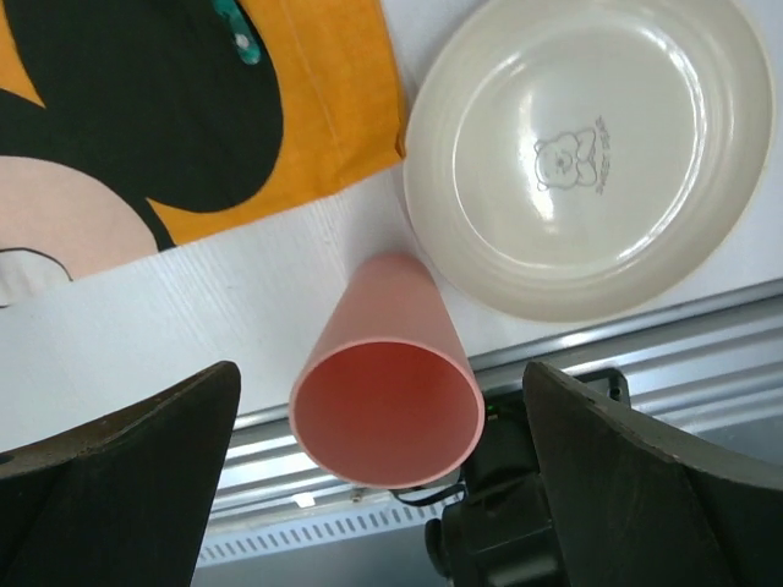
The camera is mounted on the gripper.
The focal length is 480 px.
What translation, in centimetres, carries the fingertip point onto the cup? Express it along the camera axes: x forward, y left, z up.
(11.3, -0.1, -3.8)

